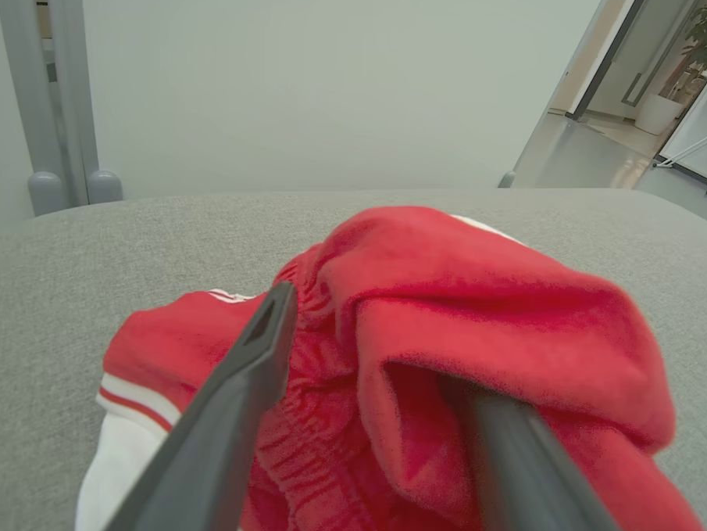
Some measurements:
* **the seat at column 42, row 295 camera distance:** 7.2in
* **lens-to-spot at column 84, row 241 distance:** 8.4in
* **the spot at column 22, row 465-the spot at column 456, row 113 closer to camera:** The spot at column 22, row 465
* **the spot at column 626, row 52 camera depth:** 119.9in
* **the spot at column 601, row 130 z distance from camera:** 129.6in
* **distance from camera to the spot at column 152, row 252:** 8.4in
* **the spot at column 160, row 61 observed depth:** 18.1in
